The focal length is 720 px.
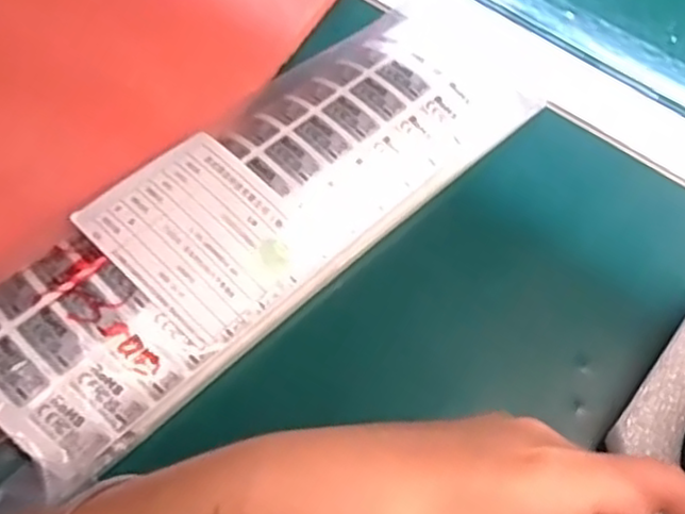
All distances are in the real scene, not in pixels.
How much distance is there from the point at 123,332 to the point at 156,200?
6.6 centimetres

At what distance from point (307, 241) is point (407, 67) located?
11.4cm

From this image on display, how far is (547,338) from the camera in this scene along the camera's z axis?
1.159 ft

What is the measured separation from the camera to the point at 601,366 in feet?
1.11

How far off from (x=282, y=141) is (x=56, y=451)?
17.3 centimetres

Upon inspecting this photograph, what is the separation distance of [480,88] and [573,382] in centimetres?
17.1

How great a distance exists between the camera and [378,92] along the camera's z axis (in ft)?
1.30

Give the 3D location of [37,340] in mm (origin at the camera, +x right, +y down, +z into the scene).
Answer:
(-126, 36, 355)

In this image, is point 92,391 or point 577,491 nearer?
point 577,491

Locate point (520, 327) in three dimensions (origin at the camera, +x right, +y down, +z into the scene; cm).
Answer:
(9.2, 3.6, 35.9)

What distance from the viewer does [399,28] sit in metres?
0.43

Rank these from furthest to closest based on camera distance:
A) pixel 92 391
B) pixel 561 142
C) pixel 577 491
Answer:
1. pixel 561 142
2. pixel 92 391
3. pixel 577 491

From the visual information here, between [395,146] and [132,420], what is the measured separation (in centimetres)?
17.9

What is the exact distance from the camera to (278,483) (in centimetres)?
23.2

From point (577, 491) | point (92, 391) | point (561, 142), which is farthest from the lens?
point (561, 142)

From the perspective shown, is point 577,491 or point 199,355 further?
point 199,355

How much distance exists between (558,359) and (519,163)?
11.1 cm

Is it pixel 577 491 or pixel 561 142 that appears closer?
pixel 577 491

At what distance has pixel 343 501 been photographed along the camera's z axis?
22.1 cm

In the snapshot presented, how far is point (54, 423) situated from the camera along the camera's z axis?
344 mm

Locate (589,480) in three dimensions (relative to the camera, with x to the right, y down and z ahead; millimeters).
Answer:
(76, 69, 210)

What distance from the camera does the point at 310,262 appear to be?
0.37 meters

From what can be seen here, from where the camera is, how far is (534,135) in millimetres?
394
